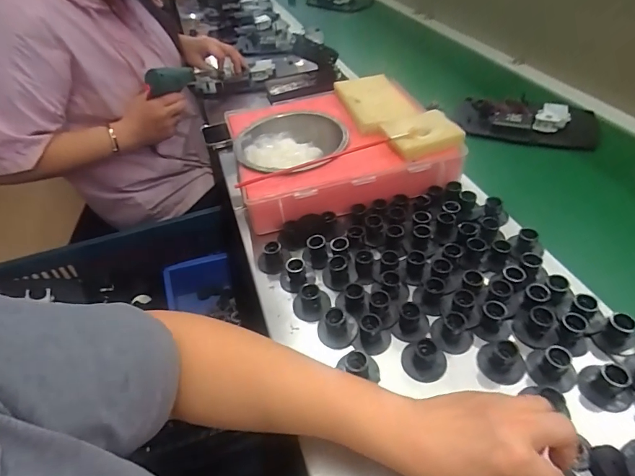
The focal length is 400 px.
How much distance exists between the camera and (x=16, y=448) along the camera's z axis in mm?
185

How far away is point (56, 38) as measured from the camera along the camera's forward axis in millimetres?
576

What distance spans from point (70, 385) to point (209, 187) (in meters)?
0.677

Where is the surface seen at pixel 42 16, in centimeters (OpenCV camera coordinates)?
(-38.0, -30.5, 55.5)

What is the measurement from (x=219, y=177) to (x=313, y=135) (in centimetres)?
31.9

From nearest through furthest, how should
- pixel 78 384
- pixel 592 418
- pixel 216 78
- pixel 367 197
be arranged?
1. pixel 78 384
2. pixel 592 418
3. pixel 367 197
4. pixel 216 78

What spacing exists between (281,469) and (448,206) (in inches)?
20.82

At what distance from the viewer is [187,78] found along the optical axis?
721 millimetres

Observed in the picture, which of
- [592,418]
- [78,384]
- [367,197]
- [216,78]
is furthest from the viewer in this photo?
[216,78]

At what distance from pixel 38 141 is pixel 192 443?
513mm

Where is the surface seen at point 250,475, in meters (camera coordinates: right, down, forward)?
(-0.115, 0.410, 0.693)

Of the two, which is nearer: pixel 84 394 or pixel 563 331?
pixel 84 394

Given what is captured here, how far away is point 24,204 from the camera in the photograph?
754 mm

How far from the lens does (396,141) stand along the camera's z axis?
518 mm

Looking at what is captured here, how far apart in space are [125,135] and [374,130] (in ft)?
1.483

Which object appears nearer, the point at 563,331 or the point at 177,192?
the point at 563,331

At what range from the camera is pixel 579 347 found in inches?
15.24

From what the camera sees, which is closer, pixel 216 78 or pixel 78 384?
pixel 78 384

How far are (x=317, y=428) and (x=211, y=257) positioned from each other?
1.814 feet

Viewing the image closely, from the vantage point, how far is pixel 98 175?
29.91 inches

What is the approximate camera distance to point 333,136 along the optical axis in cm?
61.6

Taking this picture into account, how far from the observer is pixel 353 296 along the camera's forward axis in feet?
1.407

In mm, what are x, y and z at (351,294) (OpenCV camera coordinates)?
(36, 61, 431)
